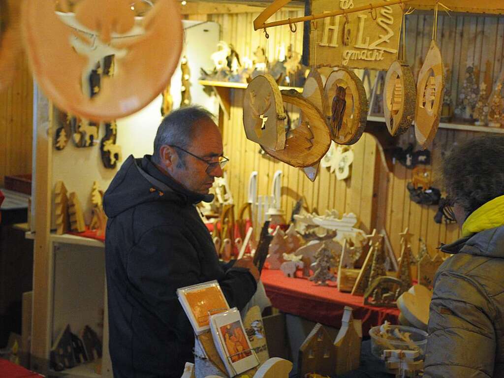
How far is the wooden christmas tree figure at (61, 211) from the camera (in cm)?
384.4
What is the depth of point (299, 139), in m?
2.041
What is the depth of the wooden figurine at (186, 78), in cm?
432.8
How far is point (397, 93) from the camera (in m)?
1.973
